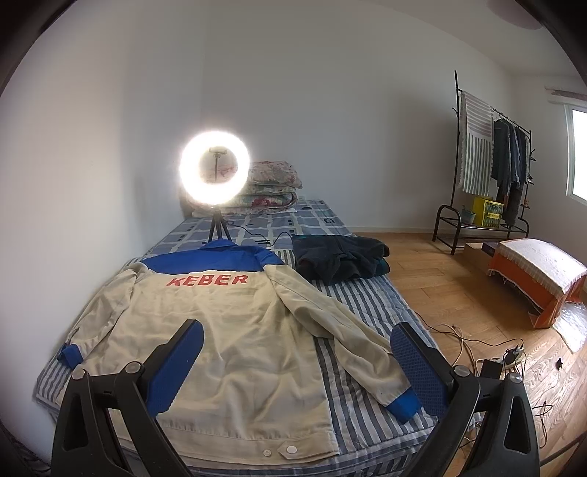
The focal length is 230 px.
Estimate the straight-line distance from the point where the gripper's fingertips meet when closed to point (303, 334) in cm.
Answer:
36.6

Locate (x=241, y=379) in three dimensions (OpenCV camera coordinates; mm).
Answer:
(-101, 232, 354)

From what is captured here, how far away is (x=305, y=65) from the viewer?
4.818 ft

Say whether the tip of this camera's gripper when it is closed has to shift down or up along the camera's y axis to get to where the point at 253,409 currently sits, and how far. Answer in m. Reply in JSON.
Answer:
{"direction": "down", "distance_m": 0.224}

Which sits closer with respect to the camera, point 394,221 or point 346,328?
point 346,328

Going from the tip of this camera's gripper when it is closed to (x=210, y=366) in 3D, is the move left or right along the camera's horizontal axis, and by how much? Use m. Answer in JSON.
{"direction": "left", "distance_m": 0.167}

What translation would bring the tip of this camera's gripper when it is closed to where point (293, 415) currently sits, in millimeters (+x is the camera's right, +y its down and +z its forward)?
(-6, 224, 162)

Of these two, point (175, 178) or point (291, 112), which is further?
point (291, 112)

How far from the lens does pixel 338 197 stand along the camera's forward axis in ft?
6.487

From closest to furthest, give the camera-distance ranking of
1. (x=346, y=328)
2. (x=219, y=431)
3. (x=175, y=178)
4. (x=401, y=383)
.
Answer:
(x=219, y=431) < (x=401, y=383) < (x=346, y=328) < (x=175, y=178)

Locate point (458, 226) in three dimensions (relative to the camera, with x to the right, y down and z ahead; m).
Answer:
(1.420, -0.221, 1.598)

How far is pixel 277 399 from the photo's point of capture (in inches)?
12.58

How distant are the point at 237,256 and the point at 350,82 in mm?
1839

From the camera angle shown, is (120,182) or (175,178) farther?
(175,178)

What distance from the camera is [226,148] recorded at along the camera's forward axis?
2.732 feet

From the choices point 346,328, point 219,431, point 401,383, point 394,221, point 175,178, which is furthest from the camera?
point 394,221

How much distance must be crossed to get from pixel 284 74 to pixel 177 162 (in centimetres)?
118.3

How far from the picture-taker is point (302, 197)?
1898mm

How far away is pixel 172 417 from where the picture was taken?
0.253 meters

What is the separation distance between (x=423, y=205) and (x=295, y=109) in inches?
61.33

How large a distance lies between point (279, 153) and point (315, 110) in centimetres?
50.6

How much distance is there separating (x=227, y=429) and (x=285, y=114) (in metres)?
2.014

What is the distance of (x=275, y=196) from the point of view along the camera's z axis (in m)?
1.356

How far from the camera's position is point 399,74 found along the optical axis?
1.474m

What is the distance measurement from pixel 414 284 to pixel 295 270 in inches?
37.51

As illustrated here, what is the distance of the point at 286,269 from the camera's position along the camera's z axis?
26.98 inches

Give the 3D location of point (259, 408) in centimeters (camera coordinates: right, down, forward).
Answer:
(-6.1, 25.8, 30.4)
